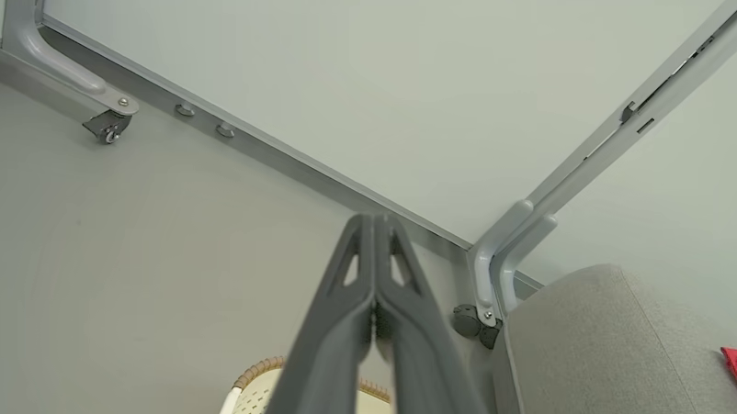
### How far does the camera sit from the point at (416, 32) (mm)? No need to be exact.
approx. 738 millimeters

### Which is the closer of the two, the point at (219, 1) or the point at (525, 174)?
the point at (219, 1)

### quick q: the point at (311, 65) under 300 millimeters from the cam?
no

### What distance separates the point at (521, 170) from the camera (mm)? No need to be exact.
approx. 884 millimeters

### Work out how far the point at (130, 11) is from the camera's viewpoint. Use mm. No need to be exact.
approx. 731 millimeters

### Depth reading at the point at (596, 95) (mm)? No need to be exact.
approx. 790 millimeters

